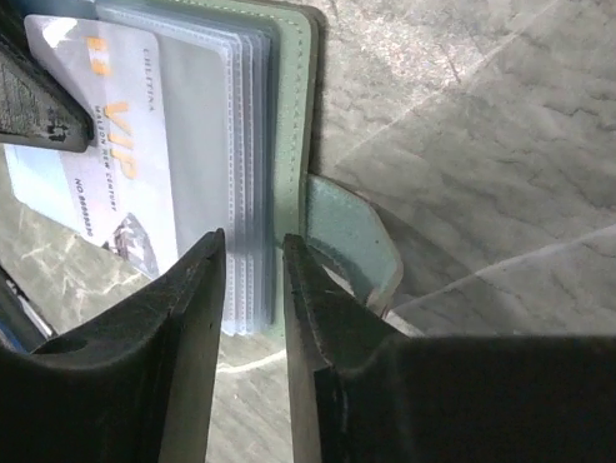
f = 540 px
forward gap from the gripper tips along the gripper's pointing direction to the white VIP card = 4.9cm
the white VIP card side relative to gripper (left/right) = left
